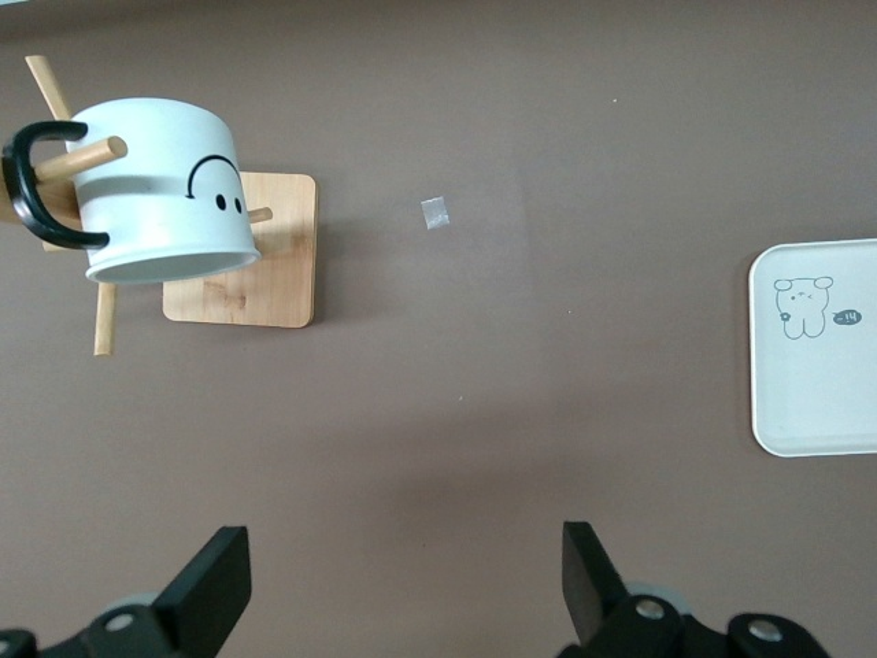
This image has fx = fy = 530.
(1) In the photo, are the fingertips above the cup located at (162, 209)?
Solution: No.
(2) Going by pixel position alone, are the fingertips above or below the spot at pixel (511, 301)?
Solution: In the photo, the fingertips are below the spot at pixel (511, 301).
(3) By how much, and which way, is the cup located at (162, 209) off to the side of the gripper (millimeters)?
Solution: 139 millimeters to the left, roughly.
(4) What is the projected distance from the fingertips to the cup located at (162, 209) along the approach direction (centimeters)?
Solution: Close to 12.7 centimeters.
